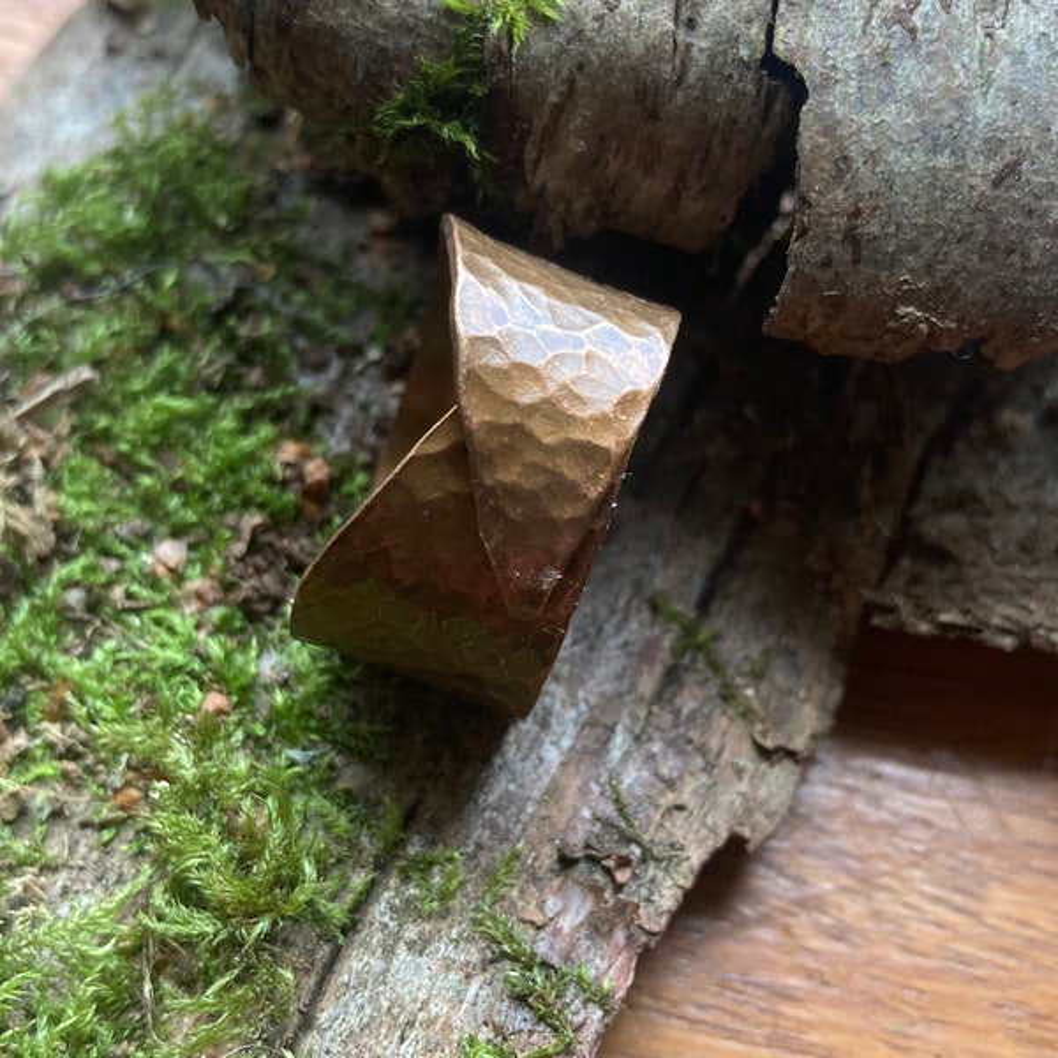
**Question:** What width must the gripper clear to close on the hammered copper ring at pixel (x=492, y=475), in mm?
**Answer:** 11

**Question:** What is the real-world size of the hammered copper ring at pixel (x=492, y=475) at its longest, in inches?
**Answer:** 0.8

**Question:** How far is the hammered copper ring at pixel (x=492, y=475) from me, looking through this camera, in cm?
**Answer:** 8.0

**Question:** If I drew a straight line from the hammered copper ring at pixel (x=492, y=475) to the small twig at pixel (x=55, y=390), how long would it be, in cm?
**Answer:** 3.0

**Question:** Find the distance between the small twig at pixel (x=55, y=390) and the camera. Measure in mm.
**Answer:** 95

